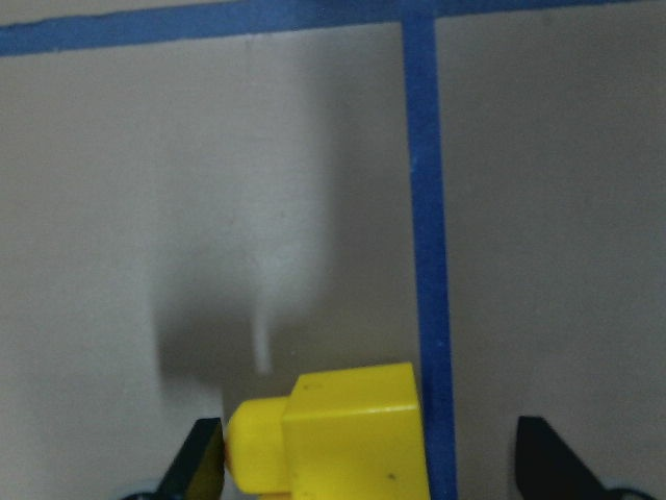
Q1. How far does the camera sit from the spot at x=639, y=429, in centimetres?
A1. Approximately 16.4 centimetres.

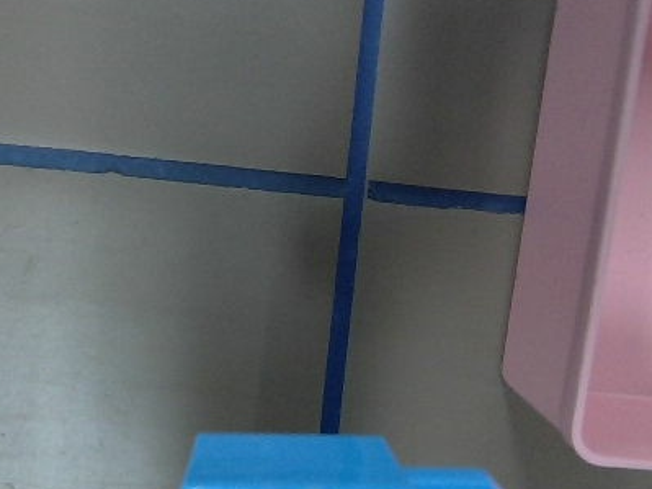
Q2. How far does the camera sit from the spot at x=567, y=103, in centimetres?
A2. Approximately 36.9 centimetres.

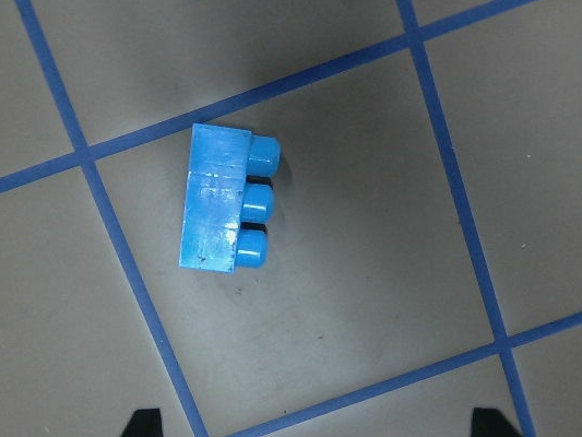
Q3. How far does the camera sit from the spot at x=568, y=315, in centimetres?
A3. Approximately 38.6 centimetres.

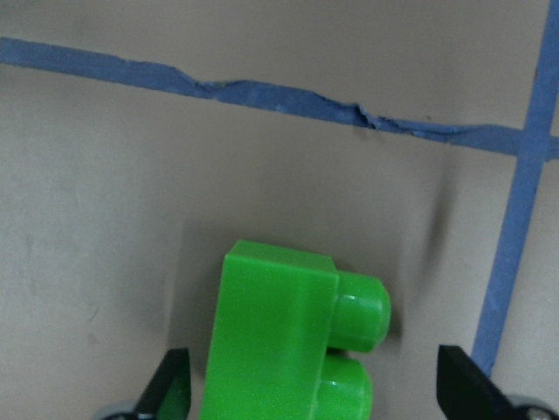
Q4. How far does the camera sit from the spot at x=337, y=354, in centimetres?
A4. Approximately 15.6 centimetres.

